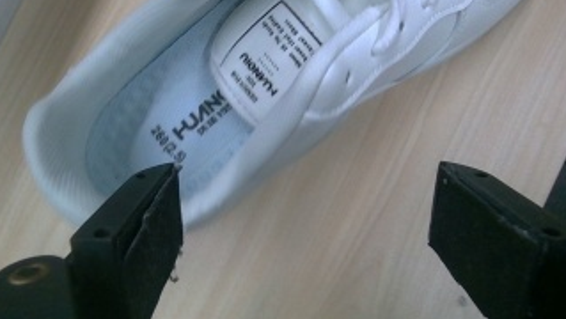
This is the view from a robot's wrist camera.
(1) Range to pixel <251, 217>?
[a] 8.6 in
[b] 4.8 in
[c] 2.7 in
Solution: [a]
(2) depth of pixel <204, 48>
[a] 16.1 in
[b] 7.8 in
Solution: [b]
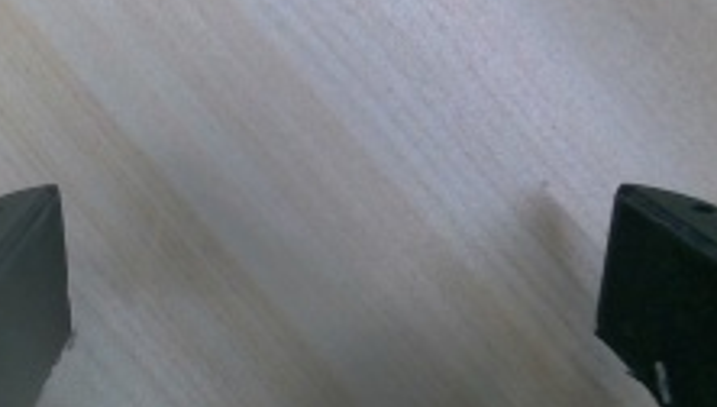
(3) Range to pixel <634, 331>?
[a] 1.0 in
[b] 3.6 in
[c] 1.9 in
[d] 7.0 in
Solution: [b]
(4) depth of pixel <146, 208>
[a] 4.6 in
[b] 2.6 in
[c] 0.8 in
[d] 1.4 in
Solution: [a]
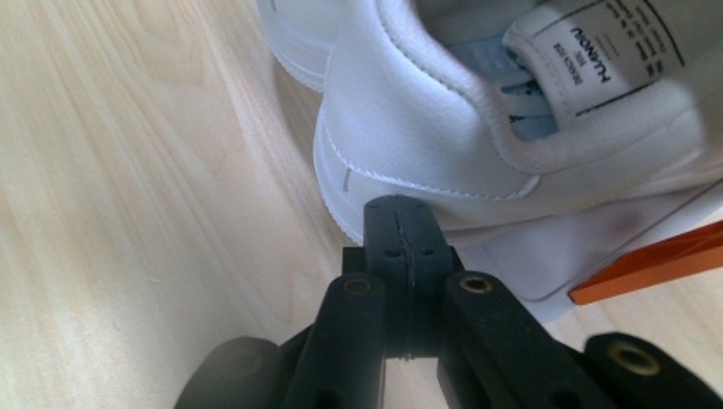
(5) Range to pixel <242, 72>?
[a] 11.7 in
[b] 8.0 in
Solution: [b]
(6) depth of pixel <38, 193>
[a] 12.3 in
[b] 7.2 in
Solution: [b]
